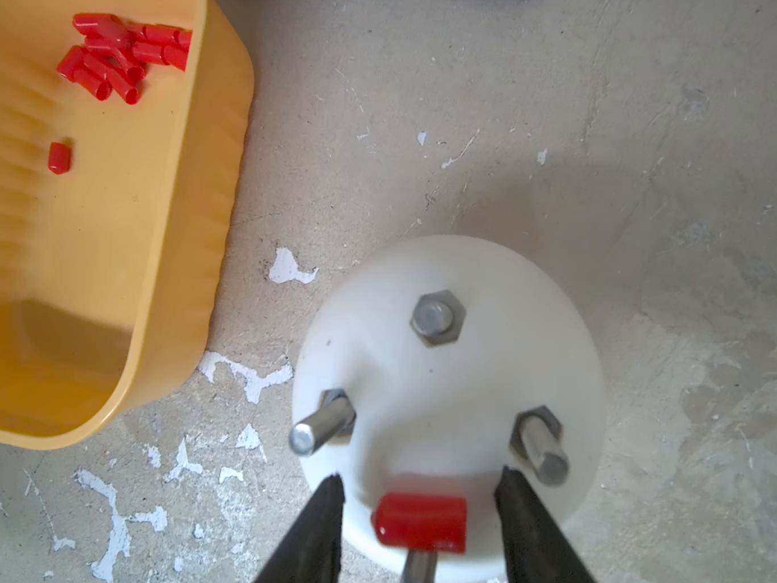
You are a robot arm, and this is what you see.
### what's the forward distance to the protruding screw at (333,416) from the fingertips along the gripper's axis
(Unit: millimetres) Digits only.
10

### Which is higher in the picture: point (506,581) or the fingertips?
the fingertips

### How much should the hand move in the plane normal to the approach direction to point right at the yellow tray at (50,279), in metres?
left 0.247, then down 0.025

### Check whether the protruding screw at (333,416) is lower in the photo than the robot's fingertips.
no

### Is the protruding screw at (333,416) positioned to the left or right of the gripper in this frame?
left

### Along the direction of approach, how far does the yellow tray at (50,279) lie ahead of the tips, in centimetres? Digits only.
16.1

